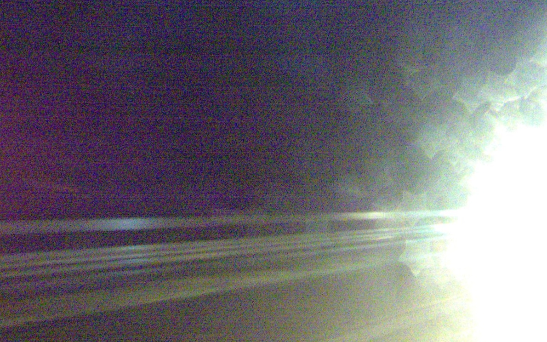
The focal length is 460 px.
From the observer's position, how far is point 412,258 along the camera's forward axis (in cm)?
1135

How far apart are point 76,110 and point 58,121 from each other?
49.5 inches

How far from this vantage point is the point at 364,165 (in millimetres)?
20683

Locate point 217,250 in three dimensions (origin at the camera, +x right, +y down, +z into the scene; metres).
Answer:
(-0.99, 1.35, 7.96)

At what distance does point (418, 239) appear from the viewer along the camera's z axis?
13.4m

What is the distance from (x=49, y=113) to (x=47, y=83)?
2.50 ft

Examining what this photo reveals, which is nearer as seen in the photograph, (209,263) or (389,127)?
(209,263)

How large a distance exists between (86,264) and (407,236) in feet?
28.3

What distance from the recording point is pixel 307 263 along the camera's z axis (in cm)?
937

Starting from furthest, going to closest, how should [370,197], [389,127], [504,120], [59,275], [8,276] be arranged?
[504,120] > [389,127] > [370,197] > [59,275] > [8,276]

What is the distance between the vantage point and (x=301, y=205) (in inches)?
615

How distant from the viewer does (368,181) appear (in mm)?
17533

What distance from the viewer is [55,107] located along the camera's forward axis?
1173 cm

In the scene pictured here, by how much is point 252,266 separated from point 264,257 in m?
0.31

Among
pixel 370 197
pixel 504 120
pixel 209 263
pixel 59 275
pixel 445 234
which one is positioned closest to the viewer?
pixel 59 275

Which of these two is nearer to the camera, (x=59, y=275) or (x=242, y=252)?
(x=59, y=275)

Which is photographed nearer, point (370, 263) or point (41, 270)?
point (41, 270)

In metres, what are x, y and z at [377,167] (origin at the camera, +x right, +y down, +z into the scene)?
(4.47, -0.14, 19.75)

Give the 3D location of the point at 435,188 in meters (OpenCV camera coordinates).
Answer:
(7.79, 0.83, 22.03)

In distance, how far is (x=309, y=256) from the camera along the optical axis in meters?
10.6

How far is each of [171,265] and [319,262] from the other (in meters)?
3.35

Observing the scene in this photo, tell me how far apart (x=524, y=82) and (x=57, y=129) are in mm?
28137

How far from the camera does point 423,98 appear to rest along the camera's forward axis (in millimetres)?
19942
